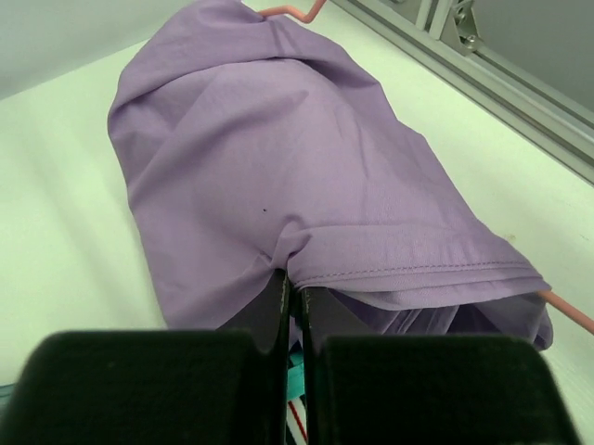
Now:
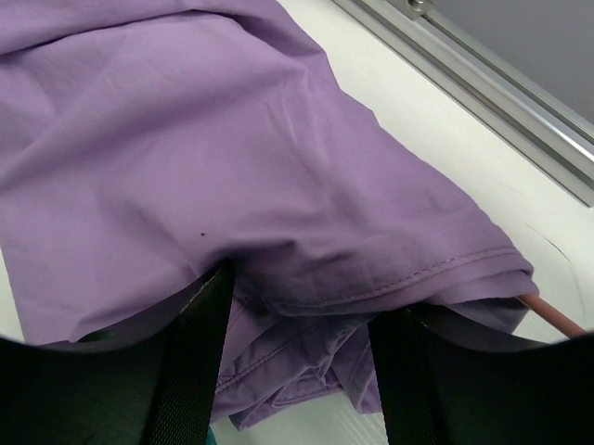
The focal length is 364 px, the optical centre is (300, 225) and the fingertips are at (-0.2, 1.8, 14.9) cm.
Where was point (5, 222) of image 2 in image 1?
[143, 222]
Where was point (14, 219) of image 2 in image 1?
[147, 218]
